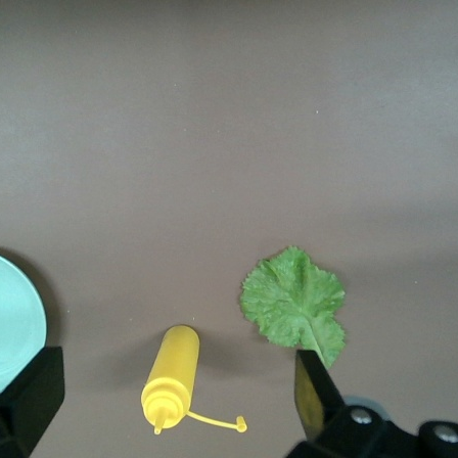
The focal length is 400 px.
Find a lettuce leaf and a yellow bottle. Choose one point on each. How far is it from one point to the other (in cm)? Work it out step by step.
Lettuce leaf: at (291, 299), depth ≈ 48.5 cm
Yellow bottle: at (167, 396), depth ≈ 36.3 cm
Difference in the image plane ≈ 15.4 cm
Depth difference = 48.5 − 36.3 = 12.2 cm
Straight-line distance = √(difference in the image plane² + depth difference²) = √(15.4² + 12.2²) = 19.6 cm
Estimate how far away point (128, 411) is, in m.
0.53
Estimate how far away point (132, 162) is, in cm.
48.6
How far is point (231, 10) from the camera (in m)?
0.46
